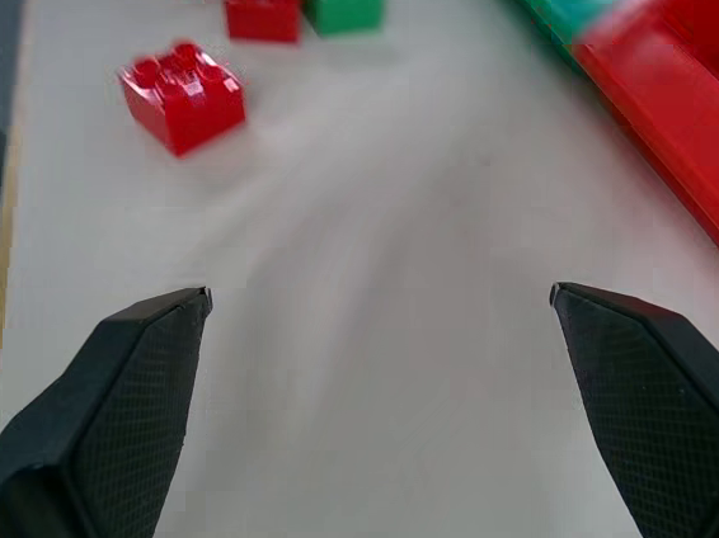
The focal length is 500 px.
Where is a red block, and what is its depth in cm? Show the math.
Location: (183, 97)
Edges: (138, 119), (226, 71)
Size in the image = √((226 - 138)² + (119 - 71)²) = 100 px
True size ≈ 3.8 cm
Depth = focal length · true size / size in the image = 500 · 3.8 / 100 = 19.0 cm
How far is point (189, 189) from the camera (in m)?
0.18
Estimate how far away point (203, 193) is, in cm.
18.3
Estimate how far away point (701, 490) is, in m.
0.06
